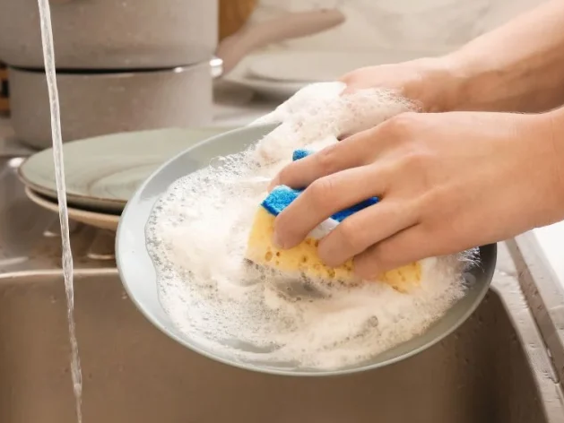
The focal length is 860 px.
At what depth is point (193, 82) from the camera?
3.31 ft

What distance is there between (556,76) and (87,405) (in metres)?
0.47

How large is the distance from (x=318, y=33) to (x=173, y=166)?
2.73ft

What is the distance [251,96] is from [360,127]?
0.70 metres

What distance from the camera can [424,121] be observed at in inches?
20.0

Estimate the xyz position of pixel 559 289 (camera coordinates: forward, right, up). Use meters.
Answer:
(0.64, 0.20, -0.06)

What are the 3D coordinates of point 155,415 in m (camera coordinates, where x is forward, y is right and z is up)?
(0.72, -0.11, -0.17)

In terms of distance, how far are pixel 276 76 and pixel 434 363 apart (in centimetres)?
67

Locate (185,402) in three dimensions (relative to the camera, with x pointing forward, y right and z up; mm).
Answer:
(721, -82, -161)

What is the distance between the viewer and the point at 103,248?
2.43 feet

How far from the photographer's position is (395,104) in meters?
0.66

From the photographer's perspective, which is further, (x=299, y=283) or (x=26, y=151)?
(x=26, y=151)

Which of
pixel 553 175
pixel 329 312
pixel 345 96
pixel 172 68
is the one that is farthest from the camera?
pixel 172 68

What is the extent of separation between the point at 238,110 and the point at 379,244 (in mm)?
776

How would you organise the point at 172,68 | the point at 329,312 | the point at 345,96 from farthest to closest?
1. the point at 172,68
2. the point at 345,96
3. the point at 329,312

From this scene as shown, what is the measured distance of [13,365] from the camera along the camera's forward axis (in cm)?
70

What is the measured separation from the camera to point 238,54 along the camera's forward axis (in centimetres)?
127

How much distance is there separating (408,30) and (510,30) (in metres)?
0.81

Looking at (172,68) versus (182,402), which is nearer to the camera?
(182,402)

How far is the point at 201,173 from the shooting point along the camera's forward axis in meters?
0.67

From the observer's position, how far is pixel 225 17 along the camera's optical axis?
1452mm

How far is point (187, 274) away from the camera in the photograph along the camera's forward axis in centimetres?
59

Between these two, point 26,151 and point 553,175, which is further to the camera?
point 26,151
